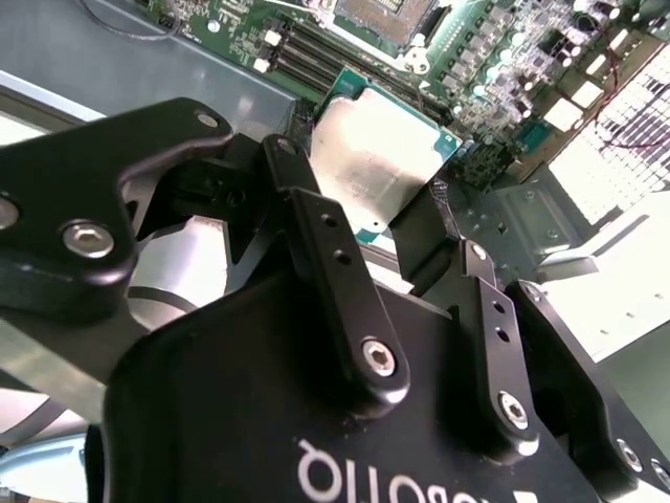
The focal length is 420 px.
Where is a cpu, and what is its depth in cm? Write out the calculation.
Position in the image: (381, 158)
Edge pixels: (315, 124), (418, 191)
Size in the image = √((418 - 315)² + (191 - 124)²) = 123 px
Physical size ≈ 4.6 cm
Depth = focal length · physical size / size in the image = 420 · 4.6 / 123 = 15.7 cm
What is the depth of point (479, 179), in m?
0.367
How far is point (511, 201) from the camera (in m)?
0.315
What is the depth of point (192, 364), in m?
0.061
